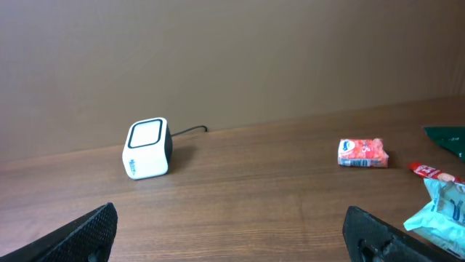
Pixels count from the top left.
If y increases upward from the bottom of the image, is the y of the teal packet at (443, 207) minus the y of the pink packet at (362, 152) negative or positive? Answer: Negative.
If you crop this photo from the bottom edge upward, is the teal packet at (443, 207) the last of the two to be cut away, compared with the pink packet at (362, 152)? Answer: No.
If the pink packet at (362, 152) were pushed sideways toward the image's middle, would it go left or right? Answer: Left.
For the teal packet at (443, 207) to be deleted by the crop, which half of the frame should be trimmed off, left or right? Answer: Right.
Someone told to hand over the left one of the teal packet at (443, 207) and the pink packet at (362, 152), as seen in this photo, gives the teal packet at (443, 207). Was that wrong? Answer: Yes.
